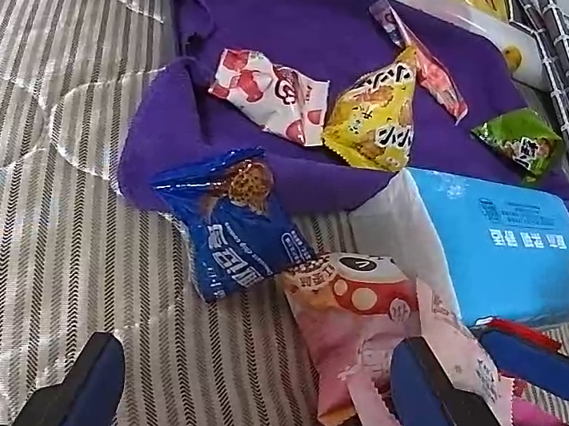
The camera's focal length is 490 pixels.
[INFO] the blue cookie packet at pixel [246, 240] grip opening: 4.3 cm.
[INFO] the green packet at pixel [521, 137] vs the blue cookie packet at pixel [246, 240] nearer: The blue cookie packet.
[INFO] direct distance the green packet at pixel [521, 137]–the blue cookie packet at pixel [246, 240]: 26.4 cm.
